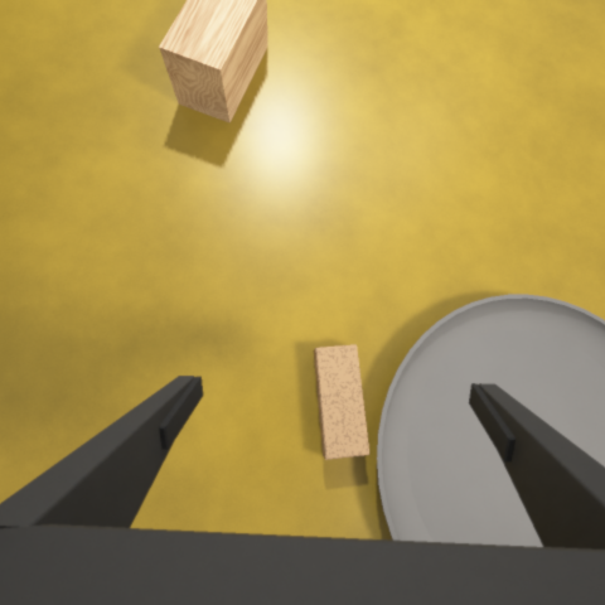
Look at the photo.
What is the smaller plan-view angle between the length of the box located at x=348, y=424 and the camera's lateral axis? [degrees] 85 deg
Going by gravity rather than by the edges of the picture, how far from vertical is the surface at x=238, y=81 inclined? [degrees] 0 deg
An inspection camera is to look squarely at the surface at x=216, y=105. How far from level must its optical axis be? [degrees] 0 deg
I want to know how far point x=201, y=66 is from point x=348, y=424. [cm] 25.2 centimeters
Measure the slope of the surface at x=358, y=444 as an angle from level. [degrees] 0 deg
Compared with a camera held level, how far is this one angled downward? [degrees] 75 deg
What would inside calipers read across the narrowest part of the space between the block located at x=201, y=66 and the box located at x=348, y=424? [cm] 19.0 centimeters
